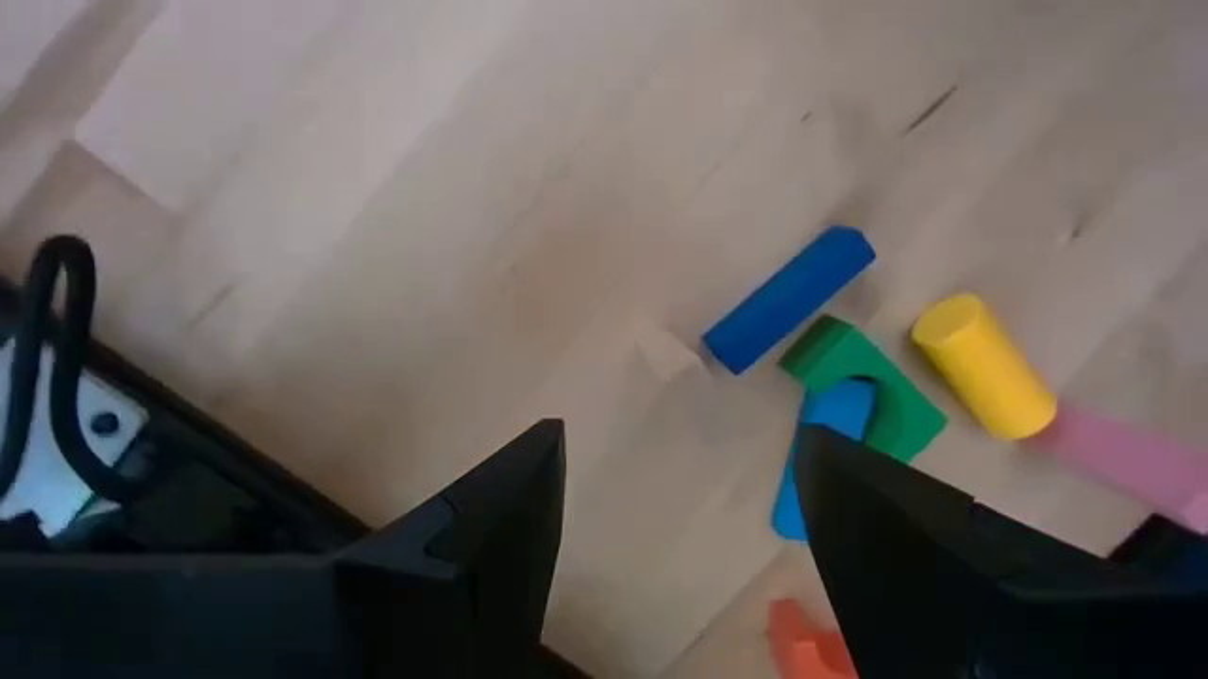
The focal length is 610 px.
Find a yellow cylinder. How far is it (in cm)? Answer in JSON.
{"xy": [982, 364], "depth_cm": 24.4}
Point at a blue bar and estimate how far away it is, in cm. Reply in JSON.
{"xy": [789, 298], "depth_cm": 24.0}
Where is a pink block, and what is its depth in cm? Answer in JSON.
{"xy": [1133, 463], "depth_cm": 23.2}
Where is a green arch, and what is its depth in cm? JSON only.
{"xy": [872, 393], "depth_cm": 24.7}
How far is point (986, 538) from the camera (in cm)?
6.5
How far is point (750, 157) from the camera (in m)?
0.246
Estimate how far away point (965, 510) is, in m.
0.071
